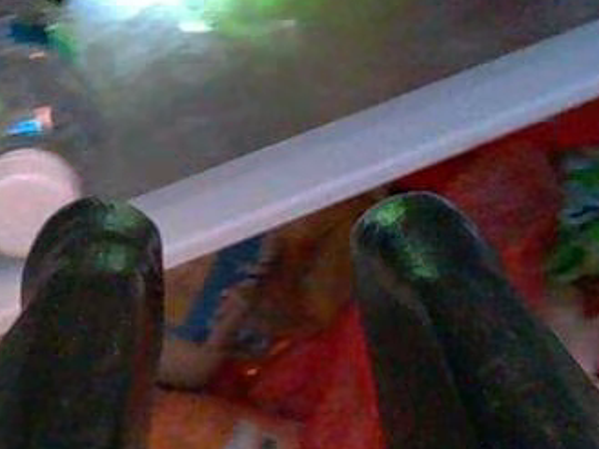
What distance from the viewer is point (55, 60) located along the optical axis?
0.235m

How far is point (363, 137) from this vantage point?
254 millimetres

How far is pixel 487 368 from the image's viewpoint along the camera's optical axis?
68mm

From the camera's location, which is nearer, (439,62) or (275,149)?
(275,149)

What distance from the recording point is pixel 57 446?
0.057 m

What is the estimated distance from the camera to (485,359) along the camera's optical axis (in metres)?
0.069

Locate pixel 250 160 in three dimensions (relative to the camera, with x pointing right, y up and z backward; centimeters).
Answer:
(-1.7, 2.1, -24.6)

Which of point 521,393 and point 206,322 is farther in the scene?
point 206,322

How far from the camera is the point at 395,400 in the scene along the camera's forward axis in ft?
0.291

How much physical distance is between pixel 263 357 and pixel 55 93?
212mm

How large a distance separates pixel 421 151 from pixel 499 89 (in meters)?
0.043

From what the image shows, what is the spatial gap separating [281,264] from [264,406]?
77mm

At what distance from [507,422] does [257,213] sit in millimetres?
177

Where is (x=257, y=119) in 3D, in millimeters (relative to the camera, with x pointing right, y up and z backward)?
(-17, 42, -293)

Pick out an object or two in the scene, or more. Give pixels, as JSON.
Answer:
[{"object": "clear water bottle", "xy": [13, 135]}]

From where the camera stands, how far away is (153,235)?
96mm

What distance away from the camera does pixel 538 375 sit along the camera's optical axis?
6.7 cm

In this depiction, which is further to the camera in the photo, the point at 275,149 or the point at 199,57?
the point at 199,57
